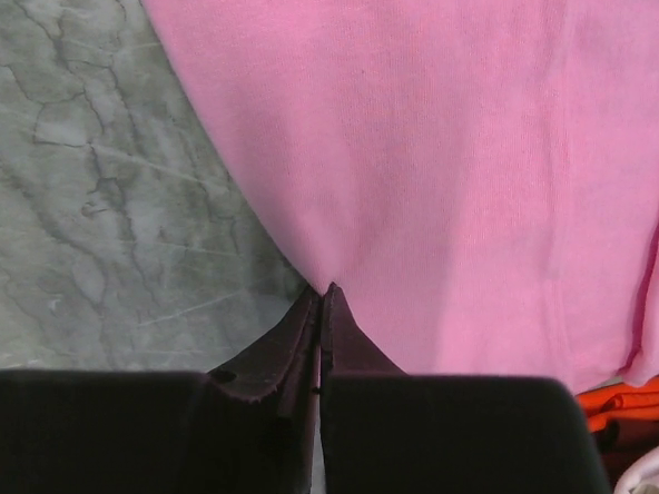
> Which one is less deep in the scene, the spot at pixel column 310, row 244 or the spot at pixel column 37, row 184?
The spot at pixel column 37, row 184, I think.
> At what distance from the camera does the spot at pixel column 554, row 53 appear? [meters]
Maybe 0.125 metres.
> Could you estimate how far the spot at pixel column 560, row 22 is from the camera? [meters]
Maybe 0.120 metres.
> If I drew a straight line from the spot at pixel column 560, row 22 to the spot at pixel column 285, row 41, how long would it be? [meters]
I get 0.078 metres.
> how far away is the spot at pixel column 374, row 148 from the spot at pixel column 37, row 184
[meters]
Around 0.089 metres, point to point.
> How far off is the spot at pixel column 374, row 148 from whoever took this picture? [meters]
Somewhere near 0.125 metres.
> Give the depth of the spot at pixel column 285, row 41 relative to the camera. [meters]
Around 0.106 metres.
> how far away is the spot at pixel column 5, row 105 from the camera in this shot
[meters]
Estimated at 0.101 metres.
